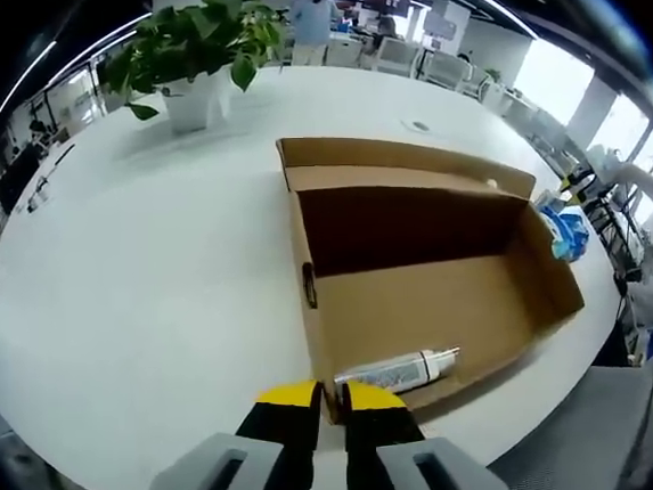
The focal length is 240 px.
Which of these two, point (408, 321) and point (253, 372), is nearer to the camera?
point (253, 372)

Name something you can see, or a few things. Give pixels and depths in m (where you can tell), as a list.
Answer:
- brown cardboard shoe box (403,156): 0.331 m
- grey chair (578,441)
- white tube (396,372): 0.156 m
- potted plant (190,42)
- round white table (139,282): 0.209 m

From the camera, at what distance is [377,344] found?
195mm

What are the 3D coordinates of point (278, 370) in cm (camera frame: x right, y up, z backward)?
(-4.1, -10.4, -17.8)

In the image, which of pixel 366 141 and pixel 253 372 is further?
pixel 366 141

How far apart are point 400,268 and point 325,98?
490mm

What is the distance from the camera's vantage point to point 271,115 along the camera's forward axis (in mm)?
441

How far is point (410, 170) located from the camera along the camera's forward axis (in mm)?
339

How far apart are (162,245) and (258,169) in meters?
0.17

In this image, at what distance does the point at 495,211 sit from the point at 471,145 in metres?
0.37

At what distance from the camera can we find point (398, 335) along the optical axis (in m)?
0.20

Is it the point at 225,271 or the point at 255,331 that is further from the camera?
the point at 225,271

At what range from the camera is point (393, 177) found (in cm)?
31.0

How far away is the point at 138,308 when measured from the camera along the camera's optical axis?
0.19 meters

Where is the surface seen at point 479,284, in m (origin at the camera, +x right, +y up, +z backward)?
(0.183, -0.043, -0.243)

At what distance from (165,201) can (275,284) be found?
21.3cm

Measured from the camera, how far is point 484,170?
0.30m

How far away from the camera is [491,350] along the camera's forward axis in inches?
7.69
